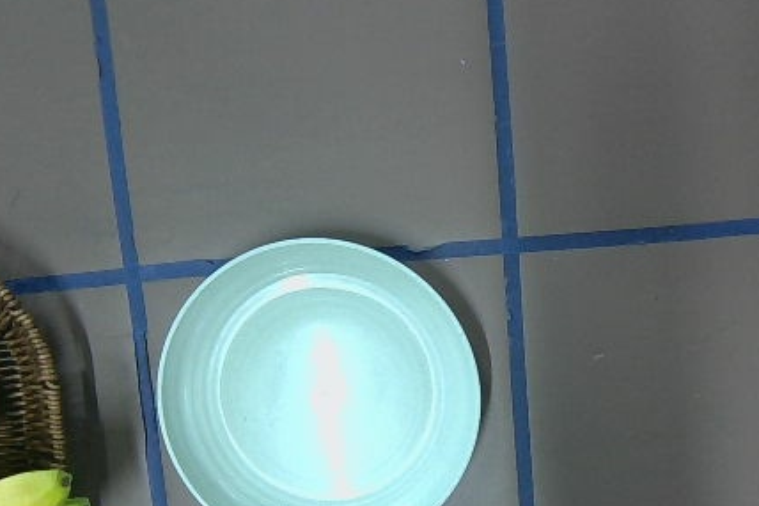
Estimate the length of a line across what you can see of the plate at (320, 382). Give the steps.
Actual span ≈ 19.7 cm
Edge pixels: (171, 331), (469, 460)
Span in the image = √((469 - 171)² + (460 - 331)²) = 325 px
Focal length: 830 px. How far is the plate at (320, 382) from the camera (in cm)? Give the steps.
Distance from the camera = focal length · actual span / span in the image = 830 · 19.7 / 325 = 50.3 cm
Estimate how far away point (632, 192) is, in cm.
50.6
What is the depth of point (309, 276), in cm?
50.7
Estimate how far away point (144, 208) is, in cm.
51.3
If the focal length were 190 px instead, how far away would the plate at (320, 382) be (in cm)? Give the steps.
Distance from the camera = focal length · actual span / span in the image = 190 · 19.7 / 325 = 11.5 cm
